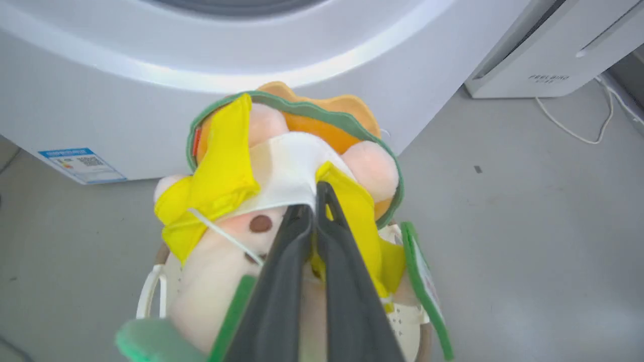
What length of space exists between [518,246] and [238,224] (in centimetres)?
65.1

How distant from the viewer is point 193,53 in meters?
0.26

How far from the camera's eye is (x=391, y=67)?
0.986ft

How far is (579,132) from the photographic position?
725 mm

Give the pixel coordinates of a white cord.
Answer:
[597, 141]

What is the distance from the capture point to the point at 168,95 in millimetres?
278

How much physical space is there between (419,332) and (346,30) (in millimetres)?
360

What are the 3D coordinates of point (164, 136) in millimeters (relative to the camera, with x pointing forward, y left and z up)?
(342, 216, 55)

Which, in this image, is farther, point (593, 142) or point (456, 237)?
point (593, 142)

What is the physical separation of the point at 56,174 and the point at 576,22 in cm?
108.1

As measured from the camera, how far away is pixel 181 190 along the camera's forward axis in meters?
0.11

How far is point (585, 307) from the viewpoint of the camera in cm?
48.5

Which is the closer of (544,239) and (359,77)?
(359,77)

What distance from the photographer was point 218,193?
0.10 metres

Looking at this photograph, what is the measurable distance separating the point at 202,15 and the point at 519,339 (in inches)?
27.63

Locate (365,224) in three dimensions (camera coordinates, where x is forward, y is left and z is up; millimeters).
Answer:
(114, -21, -23)

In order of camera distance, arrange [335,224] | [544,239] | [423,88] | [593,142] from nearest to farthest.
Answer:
[335,224] → [423,88] → [544,239] → [593,142]

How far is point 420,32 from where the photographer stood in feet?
0.86
